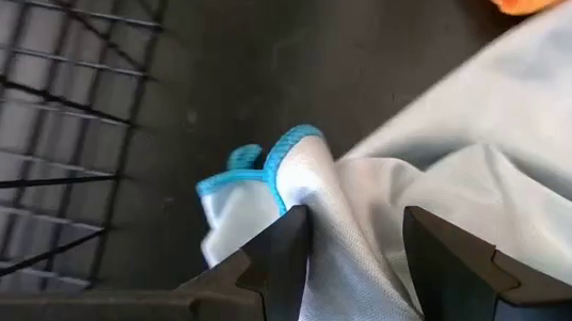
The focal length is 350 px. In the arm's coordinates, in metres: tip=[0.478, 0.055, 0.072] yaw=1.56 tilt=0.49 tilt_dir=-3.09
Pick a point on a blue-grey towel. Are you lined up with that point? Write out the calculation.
Blue-grey towel: pixel (353, 243)
Going straight down, the gripper lands at: (357, 220)
Gap right in the picture ≈ -0.002 m
Gap up in the picture ≈ -0.006 m
Picture right, in the arm's axes = (cos(yaw), sin(yaw)) = (cos(1.56), sin(1.56)) = (0.011, 1.000)
Picture up, in the arm's axes = (-sin(yaw), cos(yaw)) = (-1.000, 0.011)
Move = gap right × picture right + gap up × picture up = -0.002 × (0.011, 1.000) + (-0.006) × (-1.000, 0.011) = (0.006, -0.002) m
Target = tip + move = (0.478, 0.055) + (0.006, -0.002) = (0.484, 0.053) m
Length of the move = √(0.006² + (-0.002)²) = 0.006 m
Lined up (within 0.02 m)? 0.006 < 0.02, so yes
